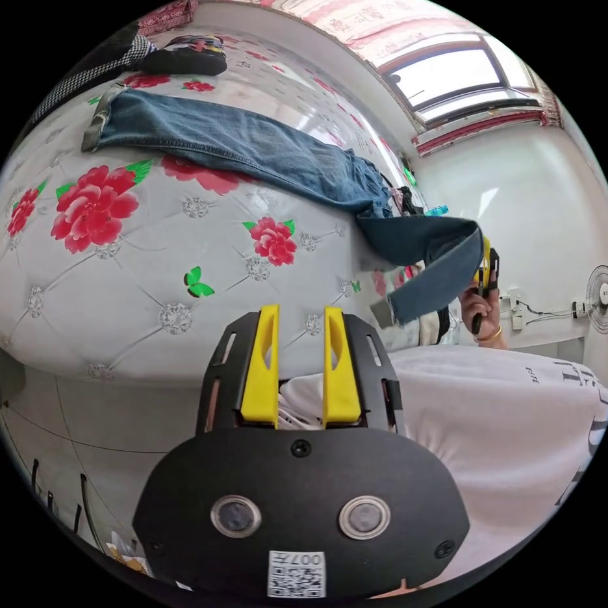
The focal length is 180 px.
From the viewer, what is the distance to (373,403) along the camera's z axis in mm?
63

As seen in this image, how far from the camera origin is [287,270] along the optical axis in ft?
1.001

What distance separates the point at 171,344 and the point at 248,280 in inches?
5.32

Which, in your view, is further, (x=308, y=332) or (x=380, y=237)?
(x=380, y=237)

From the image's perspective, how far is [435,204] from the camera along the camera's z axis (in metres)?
1.616

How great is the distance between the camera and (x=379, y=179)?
0.611 m

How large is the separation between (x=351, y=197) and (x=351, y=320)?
1.605 feet

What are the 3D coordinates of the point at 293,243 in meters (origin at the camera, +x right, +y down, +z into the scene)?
(-0.019, -0.110, 0.325)

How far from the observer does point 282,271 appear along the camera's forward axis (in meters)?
0.299

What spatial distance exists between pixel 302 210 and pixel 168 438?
44.6 cm

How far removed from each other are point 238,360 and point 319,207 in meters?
0.407

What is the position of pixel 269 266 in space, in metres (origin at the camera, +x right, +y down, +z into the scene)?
(-0.055, -0.060, 0.283)

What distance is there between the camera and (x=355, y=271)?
444 millimetres

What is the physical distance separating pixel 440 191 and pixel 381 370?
2.537 m

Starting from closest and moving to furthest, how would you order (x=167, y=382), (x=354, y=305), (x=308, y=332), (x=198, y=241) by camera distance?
(x=167, y=382)
(x=198, y=241)
(x=308, y=332)
(x=354, y=305)

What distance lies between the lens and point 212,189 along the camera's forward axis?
236 millimetres

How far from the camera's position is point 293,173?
344mm

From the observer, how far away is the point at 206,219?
0.227 metres

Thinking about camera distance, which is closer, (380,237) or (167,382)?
(167,382)

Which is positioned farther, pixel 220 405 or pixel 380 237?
pixel 380 237

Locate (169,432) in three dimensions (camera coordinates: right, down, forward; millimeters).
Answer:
(-167, 157, 154)

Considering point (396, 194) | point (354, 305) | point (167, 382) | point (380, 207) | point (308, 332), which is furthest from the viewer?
point (396, 194)

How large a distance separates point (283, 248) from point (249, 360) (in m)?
0.259
